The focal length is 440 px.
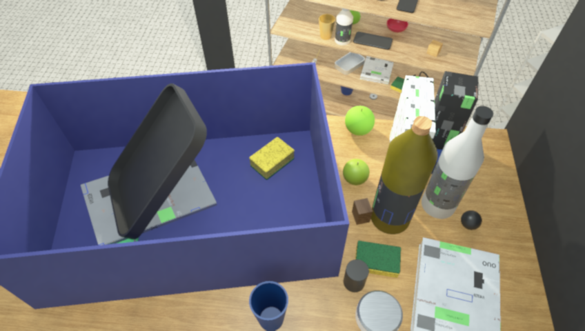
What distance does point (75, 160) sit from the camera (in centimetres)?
106.8

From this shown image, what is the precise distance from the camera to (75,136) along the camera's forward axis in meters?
1.04

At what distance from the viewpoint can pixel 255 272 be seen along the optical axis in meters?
0.83

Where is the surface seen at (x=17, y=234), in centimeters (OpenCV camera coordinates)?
(-50.7, 12.7, 80.9)

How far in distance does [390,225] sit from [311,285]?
8.11 inches

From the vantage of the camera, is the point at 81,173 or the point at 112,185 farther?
the point at 81,173

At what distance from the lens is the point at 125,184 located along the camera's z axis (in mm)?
895

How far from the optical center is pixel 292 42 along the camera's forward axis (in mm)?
2188

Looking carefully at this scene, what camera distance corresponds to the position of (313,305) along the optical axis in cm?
85.6

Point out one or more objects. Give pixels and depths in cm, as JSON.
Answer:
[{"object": "tray", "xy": [154, 161], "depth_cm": 83.7}, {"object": "bottle", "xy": [404, 177], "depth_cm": 78.1}, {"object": "sponge", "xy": [272, 158], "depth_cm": 102.4}, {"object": "ball", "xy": [471, 220], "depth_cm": 92.4}]

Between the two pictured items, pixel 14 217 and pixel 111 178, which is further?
pixel 111 178

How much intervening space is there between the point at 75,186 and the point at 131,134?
17.4cm

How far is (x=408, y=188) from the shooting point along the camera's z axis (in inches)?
31.65

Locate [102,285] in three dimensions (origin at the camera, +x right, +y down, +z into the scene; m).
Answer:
(-0.347, 0.218, 0.800)

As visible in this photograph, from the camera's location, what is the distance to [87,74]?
104.41 inches

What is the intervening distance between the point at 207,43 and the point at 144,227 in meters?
1.80

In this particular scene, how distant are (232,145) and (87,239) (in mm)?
387

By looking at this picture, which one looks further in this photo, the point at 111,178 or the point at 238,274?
the point at 111,178
